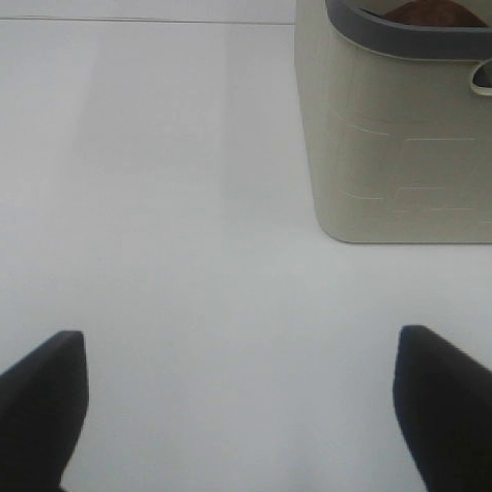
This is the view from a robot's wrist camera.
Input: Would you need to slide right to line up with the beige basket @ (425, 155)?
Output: yes
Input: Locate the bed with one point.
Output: not found
